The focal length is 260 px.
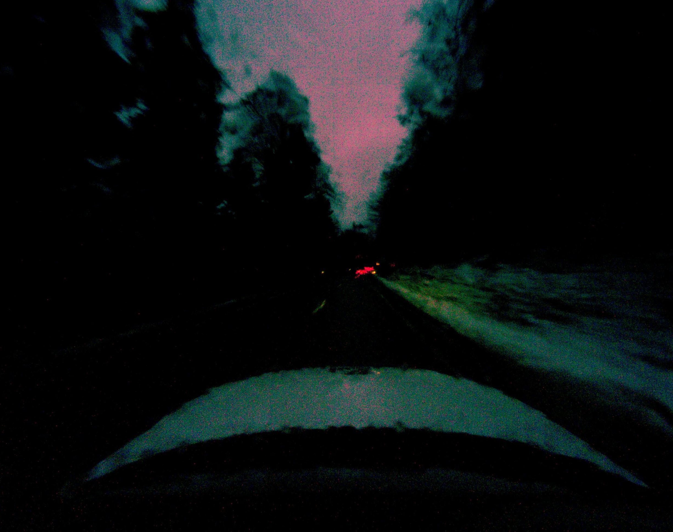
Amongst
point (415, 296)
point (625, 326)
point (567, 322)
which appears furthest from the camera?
point (415, 296)

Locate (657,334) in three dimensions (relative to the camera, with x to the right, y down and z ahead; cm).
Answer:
(468, 97, 357)

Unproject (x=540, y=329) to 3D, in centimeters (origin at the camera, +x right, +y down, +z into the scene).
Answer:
(419, 125, 512)

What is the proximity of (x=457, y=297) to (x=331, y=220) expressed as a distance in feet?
125

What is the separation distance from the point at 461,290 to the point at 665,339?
21.3 ft

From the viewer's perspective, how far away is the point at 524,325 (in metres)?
5.60

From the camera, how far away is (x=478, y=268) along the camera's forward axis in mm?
10321

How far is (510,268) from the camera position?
831 centimetres

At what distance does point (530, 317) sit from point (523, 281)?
78.2 inches

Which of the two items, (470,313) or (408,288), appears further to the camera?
(408,288)

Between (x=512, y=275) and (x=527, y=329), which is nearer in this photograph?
(x=527, y=329)

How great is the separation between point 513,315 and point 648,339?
8.92 feet

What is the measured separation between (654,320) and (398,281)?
57.3ft

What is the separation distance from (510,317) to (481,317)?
2.65ft

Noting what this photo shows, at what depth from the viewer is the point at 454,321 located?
6650 mm

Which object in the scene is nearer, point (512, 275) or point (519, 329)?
point (519, 329)

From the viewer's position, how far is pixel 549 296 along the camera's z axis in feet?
19.4

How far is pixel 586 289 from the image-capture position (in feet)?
17.2

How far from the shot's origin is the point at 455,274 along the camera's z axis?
37.7 feet

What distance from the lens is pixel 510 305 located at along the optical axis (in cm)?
678

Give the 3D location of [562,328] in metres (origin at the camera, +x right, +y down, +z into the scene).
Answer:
(4.40, 1.17, 4.85)

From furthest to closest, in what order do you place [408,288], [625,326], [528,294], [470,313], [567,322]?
1. [408,288]
2. [470,313]
3. [528,294]
4. [567,322]
5. [625,326]

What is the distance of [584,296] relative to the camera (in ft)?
16.5
